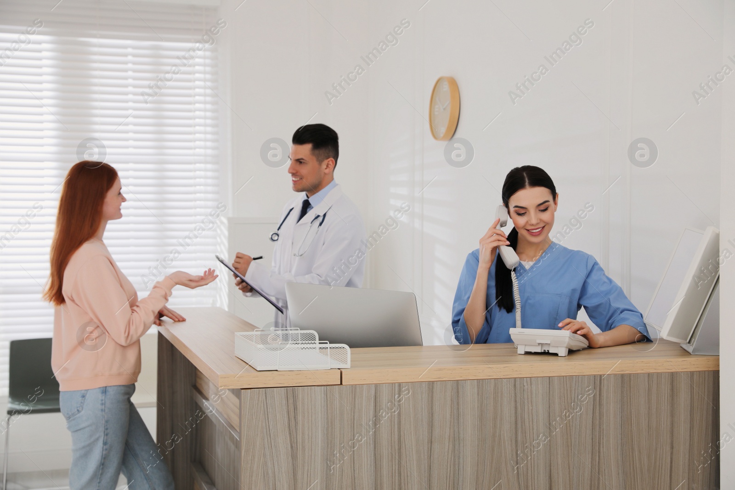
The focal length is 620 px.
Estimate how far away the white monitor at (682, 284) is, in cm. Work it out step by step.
Edge pixels: (712, 226), (663, 337)
Real size ≈ 33.5 cm
Size in pixels = √((712 − 663)² + (337 − 226)²) = 121 px
Depth = focal length × real size / size in pixels = 620 × 33.5 / 121 = 171.7 cm
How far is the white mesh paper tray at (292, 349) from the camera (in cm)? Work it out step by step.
Edge pixels: (234, 350), (349, 347)
Real size ≈ 26.9 cm
Size in pixels = √((349 − 234)² + (350 − 347)²) = 115 px
Depth = focal length × real size / size in pixels = 620 × 26.9 / 115 = 145.0 cm
